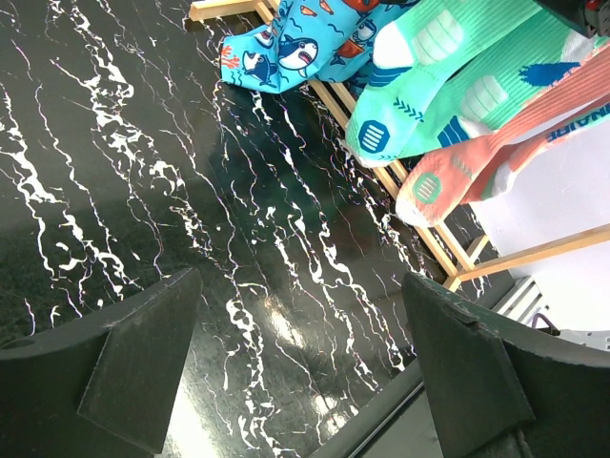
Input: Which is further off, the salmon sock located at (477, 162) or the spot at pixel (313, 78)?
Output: the spot at pixel (313, 78)
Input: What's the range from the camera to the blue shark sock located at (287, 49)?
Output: 52.5 cm
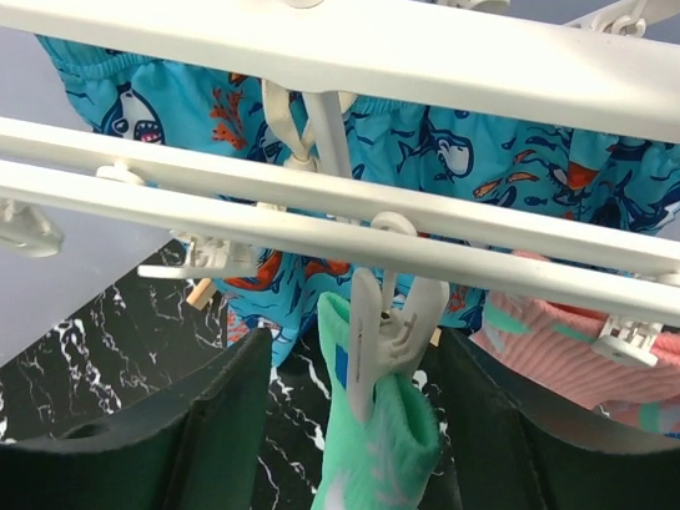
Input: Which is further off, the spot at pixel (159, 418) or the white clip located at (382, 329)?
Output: the white clip located at (382, 329)
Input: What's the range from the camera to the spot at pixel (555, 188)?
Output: 30.3 cm
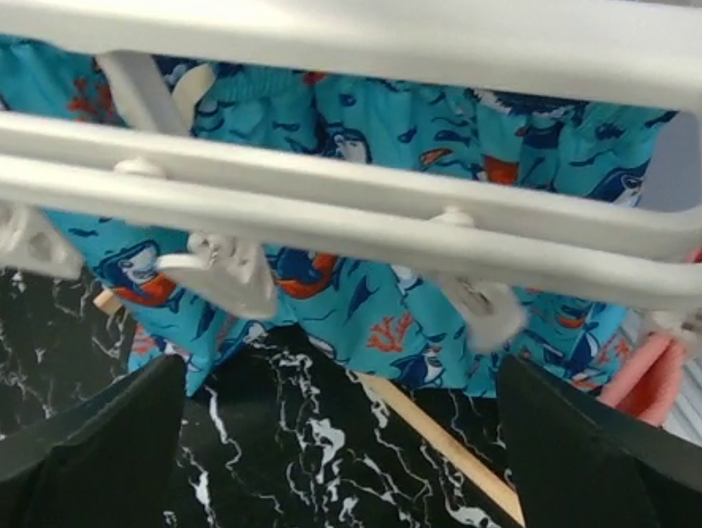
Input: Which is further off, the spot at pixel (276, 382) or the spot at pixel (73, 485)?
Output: the spot at pixel (276, 382)
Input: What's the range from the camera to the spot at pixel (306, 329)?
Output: 44.4 cm
